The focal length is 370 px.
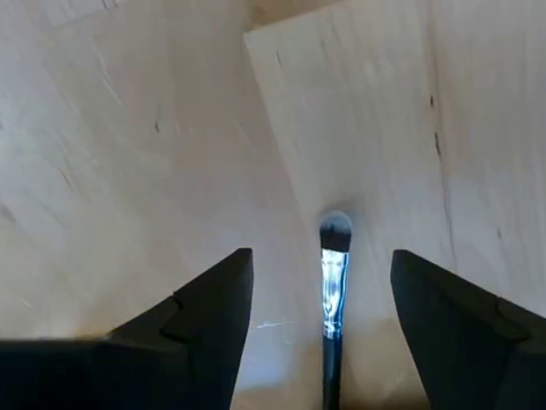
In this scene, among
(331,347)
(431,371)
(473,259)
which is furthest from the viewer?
(331,347)

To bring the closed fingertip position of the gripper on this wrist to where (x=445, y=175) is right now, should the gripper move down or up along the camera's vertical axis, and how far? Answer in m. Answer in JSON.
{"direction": "up", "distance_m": 0.027}

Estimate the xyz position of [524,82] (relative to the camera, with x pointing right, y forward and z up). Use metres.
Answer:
(0.069, 0.096, 0.033)

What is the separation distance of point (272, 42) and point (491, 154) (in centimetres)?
7.2

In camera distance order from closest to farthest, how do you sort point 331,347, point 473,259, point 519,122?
point 519,122, point 473,259, point 331,347

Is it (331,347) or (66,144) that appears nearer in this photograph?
(66,144)

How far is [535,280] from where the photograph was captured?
13.0 centimetres

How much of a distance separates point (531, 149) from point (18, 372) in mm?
127

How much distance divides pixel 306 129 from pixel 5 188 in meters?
0.100

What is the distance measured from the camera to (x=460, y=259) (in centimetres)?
12.7

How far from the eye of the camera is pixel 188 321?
6.5 cm

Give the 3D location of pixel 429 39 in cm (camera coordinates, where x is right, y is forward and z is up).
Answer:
(4.0, 9.3, 4.3)

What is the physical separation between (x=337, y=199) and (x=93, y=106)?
0.254 feet

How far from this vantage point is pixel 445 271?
8.7cm

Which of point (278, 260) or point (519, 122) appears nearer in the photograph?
point (519, 122)

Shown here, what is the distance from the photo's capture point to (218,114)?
10.7 centimetres

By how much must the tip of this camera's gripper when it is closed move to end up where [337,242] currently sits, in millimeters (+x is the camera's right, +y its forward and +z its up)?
(6, 15, 5)

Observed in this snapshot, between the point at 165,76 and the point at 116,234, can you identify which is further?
the point at 116,234

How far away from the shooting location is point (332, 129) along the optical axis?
107mm

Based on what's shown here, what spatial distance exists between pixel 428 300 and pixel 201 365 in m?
0.050

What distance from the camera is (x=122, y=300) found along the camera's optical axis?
0.147 m

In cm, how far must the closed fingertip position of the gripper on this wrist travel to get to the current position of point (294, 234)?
2.1

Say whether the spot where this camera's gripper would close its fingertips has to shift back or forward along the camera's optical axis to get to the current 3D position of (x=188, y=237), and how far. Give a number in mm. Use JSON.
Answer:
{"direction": "forward", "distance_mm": 21}

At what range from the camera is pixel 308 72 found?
0.099m

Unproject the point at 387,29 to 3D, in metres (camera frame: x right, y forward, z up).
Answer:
(0.029, 0.092, 0.045)

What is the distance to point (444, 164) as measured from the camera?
0.110 metres

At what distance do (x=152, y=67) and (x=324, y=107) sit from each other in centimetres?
4.8
